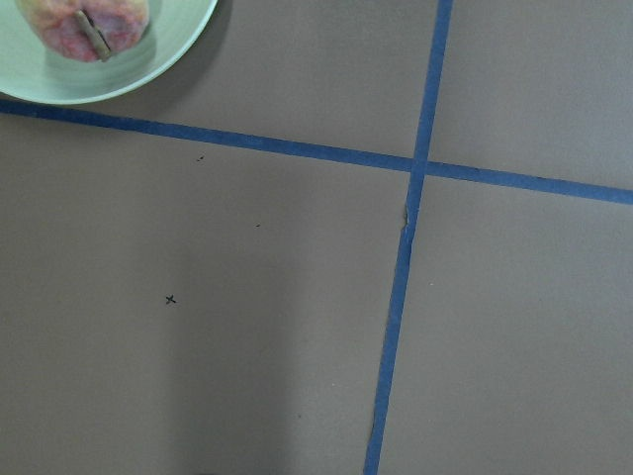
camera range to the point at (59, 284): 34.5 cm
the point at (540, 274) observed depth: 33.5 cm
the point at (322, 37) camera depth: 33.5 cm
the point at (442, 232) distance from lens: 33.6 cm
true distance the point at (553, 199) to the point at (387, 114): 13.6 cm
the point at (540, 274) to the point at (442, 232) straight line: 7.8 cm
